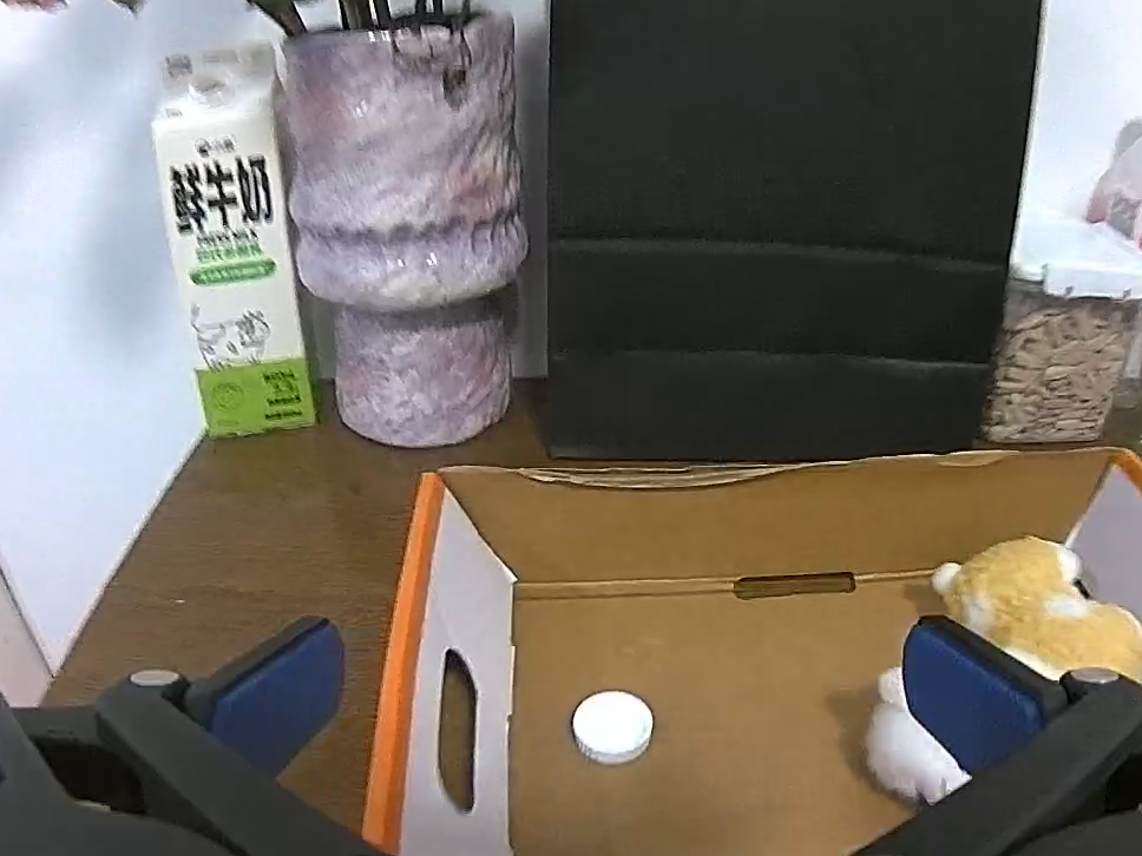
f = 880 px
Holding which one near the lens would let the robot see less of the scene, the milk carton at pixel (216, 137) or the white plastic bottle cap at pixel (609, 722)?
The milk carton

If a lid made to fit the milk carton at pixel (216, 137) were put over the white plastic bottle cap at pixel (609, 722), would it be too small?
No

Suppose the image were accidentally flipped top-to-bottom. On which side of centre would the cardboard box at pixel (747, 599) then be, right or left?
Right

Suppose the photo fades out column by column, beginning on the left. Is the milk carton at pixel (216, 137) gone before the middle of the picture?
Yes

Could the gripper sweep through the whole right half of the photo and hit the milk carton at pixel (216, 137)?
No

